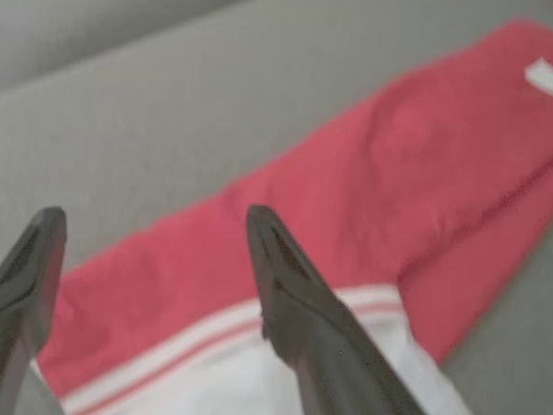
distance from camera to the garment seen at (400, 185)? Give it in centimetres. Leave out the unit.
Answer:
28.7
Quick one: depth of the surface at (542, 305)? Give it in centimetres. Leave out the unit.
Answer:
27.3
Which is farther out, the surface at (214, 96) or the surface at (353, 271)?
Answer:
surface at (214, 96)
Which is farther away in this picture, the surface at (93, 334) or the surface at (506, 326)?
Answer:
surface at (506, 326)
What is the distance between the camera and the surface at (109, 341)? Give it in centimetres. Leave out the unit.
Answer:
20.1
